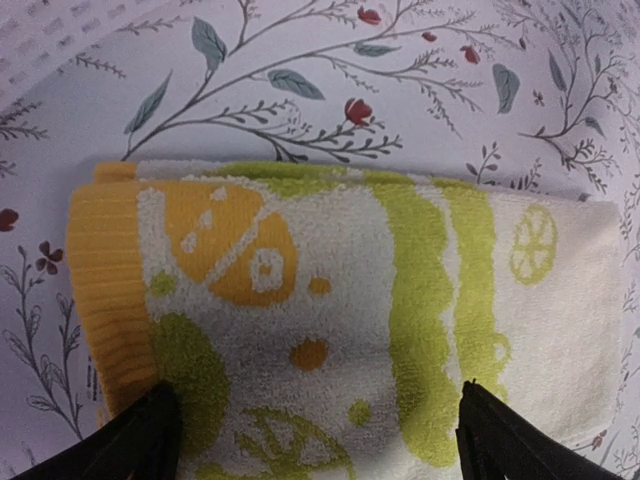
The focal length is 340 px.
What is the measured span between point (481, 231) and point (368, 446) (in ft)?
0.277

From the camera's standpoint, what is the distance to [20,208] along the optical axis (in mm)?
94

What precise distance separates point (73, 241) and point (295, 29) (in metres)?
0.115

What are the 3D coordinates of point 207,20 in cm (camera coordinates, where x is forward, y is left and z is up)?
(11.6, 4.5, 8.8)

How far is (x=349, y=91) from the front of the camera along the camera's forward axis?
0.414 ft

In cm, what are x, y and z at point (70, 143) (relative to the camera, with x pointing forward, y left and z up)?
(10.0, 9.1, 3.4)

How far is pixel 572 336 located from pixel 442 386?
0.080 m

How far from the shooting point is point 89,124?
0.103m

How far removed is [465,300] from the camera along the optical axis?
0.111 meters

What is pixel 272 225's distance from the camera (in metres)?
0.086

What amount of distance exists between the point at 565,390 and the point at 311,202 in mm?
150

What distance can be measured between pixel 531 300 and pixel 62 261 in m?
0.181

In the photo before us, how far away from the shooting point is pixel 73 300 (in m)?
0.096

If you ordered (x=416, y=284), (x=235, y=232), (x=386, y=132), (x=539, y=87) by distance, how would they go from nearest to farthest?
(x=235, y=232), (x=416, y=284), (x=386, y=132), (x=539, y=87)

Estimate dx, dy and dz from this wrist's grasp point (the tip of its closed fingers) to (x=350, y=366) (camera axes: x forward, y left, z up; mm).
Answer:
(7, -10, 11)

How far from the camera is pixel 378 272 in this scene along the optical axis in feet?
0.325

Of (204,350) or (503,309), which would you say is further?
(503,309)

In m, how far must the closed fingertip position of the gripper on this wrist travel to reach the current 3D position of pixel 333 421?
0.010

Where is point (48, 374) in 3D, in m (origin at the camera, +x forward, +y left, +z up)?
(0.090, 0.098, -0.051)

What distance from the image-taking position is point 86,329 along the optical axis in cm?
7.4

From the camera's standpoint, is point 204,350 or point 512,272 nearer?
point 204,350

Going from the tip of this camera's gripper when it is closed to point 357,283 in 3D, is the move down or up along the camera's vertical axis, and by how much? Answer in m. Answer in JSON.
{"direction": "up", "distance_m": 0.038}

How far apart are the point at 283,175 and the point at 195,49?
0.066m

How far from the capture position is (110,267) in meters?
0.075

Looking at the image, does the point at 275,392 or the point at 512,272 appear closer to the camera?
the point at 275,392

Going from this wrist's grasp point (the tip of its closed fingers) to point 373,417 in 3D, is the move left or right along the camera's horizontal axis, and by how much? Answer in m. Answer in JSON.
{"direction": "right", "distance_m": 0.018}

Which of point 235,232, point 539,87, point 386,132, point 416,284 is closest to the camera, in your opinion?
point 235,232
